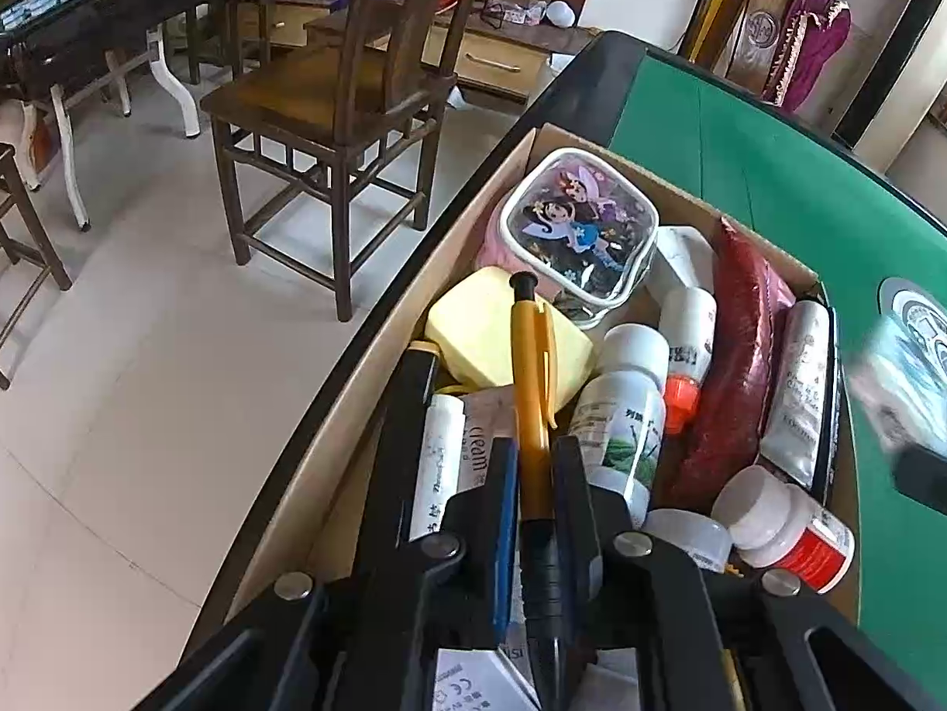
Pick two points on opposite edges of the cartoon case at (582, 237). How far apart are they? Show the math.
Physical size ≈ 7.4 cm
Edge pixels: (511, 193), (646, 276)
Size in pixels = √((646 − 511)² + (276 − 193)²) = 158 px
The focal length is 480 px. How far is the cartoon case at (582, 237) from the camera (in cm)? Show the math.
Distance from the camera = focal length × physical size / size in pixels = 480 × 7.4 / 158 = 22.5 cm
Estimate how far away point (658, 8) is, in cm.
179.2
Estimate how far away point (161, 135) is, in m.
1.318
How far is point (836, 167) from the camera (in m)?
0.554
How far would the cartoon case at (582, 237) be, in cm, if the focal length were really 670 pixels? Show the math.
Distance from the camera = focal length × physical size / size in pixels = 670 × 7.4 / 158 = 31.4 cm
